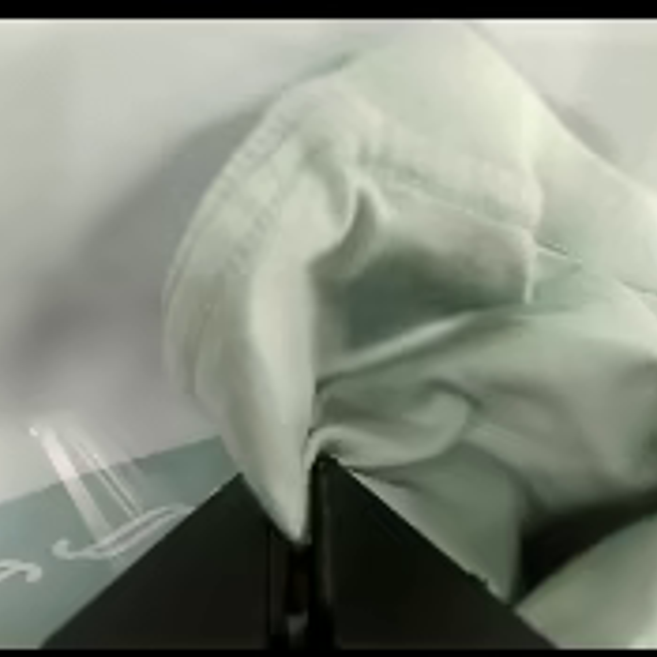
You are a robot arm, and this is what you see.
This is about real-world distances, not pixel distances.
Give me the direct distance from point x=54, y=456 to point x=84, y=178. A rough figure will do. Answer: 2 inches
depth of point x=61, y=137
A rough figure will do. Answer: 5 inches
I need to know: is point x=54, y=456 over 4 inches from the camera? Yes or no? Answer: yes
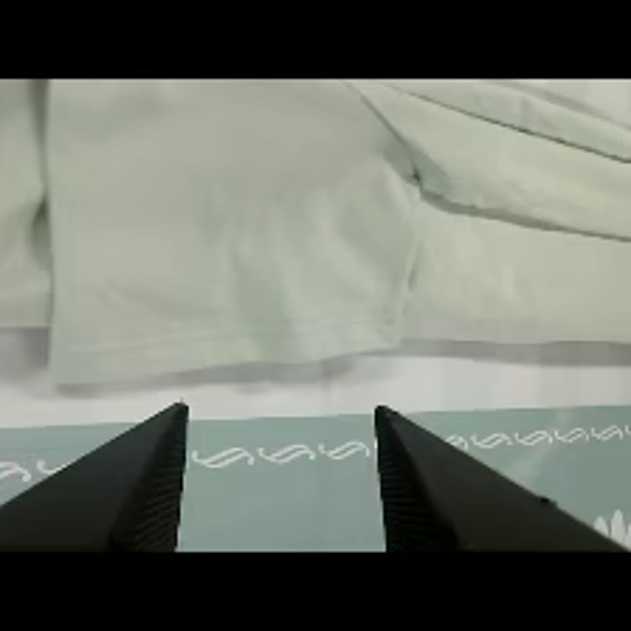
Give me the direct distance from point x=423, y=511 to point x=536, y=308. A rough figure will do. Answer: 14 inches
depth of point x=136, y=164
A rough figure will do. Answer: 12 inches
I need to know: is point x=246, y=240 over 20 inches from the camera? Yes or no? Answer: no
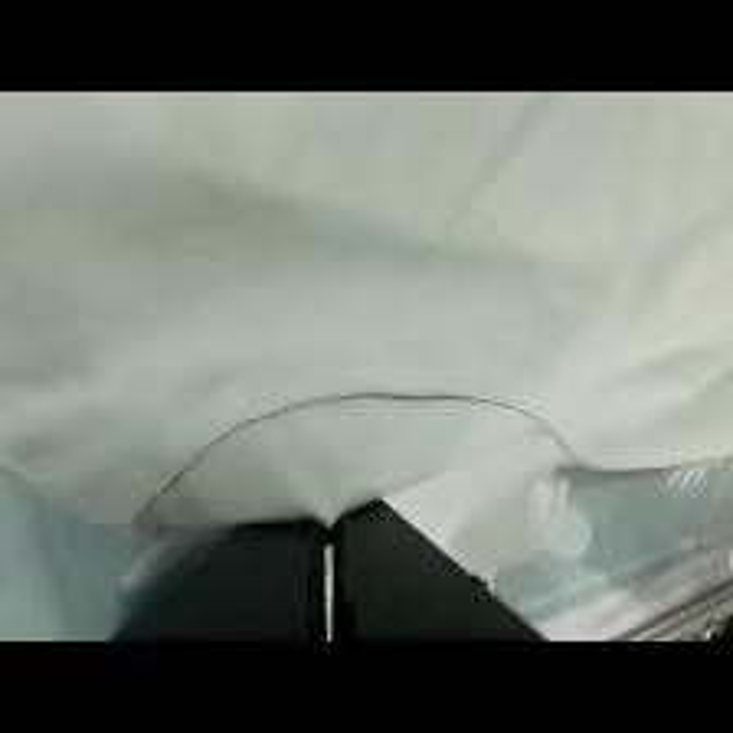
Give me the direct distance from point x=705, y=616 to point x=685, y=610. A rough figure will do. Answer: 2 inches
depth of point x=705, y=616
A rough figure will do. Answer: 24 inches
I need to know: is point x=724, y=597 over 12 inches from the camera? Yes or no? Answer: yes
